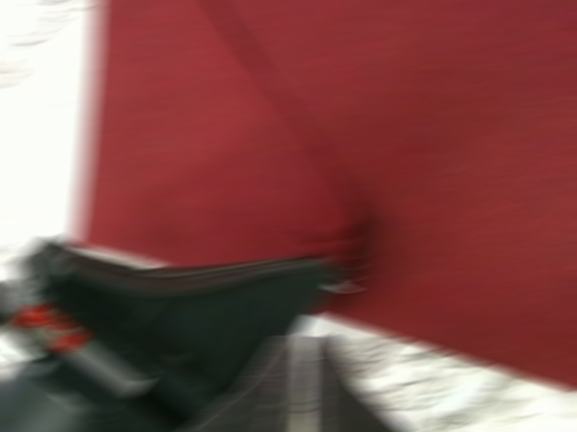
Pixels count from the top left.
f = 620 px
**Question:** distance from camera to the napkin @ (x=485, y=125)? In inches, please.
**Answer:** 11.6 inches.

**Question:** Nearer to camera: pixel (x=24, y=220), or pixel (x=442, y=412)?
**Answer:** Pixel (x=442, y=412).

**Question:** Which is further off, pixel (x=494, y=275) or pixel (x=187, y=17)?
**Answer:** Pixel (x=187, y=17).

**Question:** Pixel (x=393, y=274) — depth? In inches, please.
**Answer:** 12.5 inches.

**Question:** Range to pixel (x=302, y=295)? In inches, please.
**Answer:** 10.8 inches.

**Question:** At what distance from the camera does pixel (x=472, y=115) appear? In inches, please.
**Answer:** 11.7 inches.

